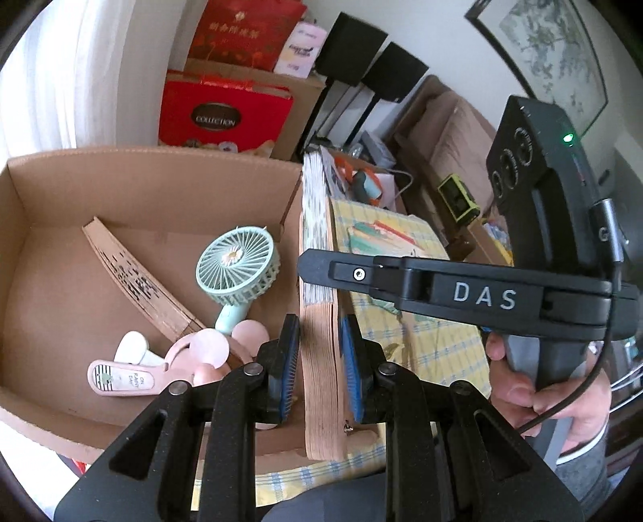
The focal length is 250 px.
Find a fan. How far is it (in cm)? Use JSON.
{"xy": [237, 267], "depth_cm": 22.1}
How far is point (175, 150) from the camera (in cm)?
18.8
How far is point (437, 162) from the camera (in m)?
0.907
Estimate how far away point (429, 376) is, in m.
0.306
